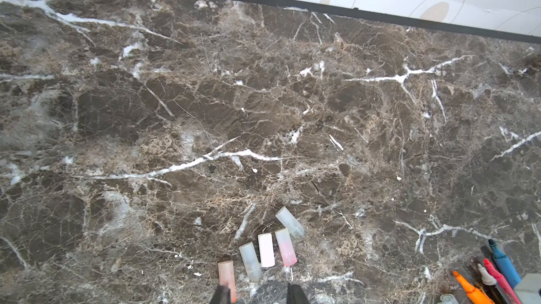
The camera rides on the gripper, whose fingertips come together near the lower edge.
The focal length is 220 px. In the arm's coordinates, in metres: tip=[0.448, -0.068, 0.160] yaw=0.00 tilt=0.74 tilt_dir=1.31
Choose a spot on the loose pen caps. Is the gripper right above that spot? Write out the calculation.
Loose pen caps: at (267, 251)
Where the gripper would land: (227, 258)
Error right in the image ≈ 0.040 m
Error up in the image ≈ 0.006 m
Image right, in the arm's axes = (cos(yaw), sin(yaw)) = (cos(0.00), sin(0.00)) = (1.000, 0.000)
Image up, in the arm's axes = (-sin(yaw), cos(yaw)) = (0.000, 1.000)
Move = error right × image right + error up × image up = 0.040 × (1.000, 0.000) + 0.006 × (0.000, 1.000) = (0.040, 0.006) m
Target = tip + move = (0.448, -0.068) + (0.040, 0.006) = (0.488, -0.062) m
Length of the move = √(0.040² + 0.006²) = 0.040 m
Lined up (within 0.02 m)? 0.040 ≥ 0.02, so no
